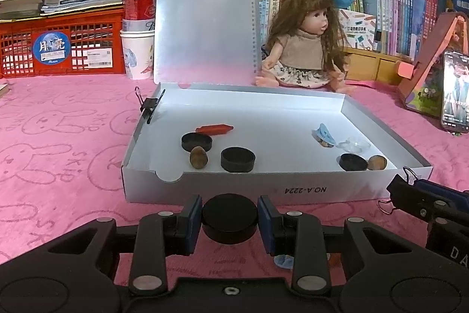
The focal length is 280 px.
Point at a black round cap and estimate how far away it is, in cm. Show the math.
Pixel: (236, 160)
Edges: (221, 159), (255, 159)
Apparent size = 255 - 221 = 34 px
Real size ≈ 3.4 cm
Distance = focal length × real size / apparent size = 280 × 3.4 / 34 = 28.0 cm
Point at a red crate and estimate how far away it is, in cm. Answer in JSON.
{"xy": [90, 31], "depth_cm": 52.7}
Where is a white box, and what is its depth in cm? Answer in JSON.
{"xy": [273, 123], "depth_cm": 37.8}
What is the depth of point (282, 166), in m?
0.285
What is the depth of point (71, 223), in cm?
18.2
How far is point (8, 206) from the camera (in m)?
0.181
